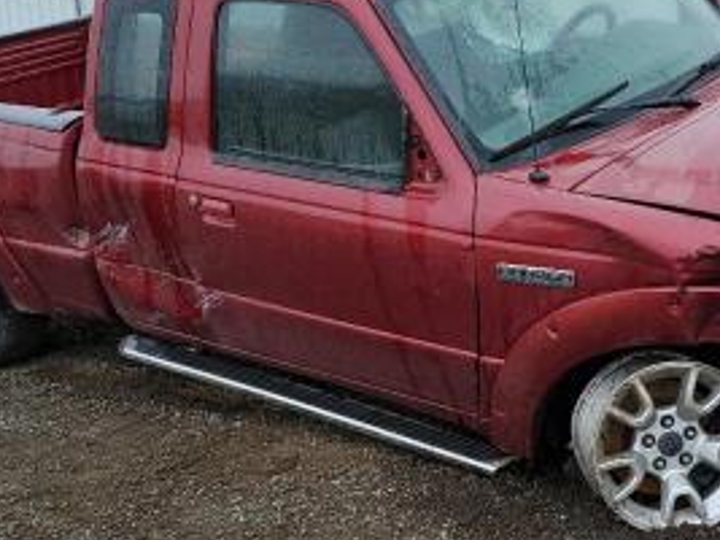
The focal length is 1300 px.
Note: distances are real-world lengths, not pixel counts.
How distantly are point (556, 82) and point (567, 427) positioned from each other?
113cm

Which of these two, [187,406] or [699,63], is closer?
[699,63]

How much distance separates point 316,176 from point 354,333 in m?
0.54

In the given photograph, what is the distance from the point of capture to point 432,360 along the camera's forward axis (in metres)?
4.20

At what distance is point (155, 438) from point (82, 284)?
759 millimetres

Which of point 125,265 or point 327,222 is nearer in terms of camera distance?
point 327,222

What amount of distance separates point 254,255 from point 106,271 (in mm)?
958

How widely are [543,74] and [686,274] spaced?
1.05 m

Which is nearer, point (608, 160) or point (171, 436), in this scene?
point (608, 160)

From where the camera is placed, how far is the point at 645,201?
360 cm

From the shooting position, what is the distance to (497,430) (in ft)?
13.5

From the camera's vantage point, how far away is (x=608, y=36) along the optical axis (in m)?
4.48

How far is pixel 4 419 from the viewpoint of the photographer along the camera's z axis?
5623 millimetres

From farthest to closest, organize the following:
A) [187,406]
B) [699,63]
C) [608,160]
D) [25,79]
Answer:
[25,79]
[187,406]
[699,63]
[608,160]

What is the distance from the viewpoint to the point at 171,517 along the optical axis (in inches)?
176

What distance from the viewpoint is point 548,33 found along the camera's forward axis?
437cm

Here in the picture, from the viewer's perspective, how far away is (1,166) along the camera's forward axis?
5651mm

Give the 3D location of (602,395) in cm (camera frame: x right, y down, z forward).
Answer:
(72, 37, 380)

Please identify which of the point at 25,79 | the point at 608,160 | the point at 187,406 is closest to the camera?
the point at 608,160

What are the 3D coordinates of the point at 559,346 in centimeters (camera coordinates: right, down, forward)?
(59, 23, 378)

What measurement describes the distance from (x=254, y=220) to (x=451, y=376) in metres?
0.93

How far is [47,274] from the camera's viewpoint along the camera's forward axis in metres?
5.65

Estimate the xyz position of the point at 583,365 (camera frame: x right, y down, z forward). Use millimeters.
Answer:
(667, 285, 3818)
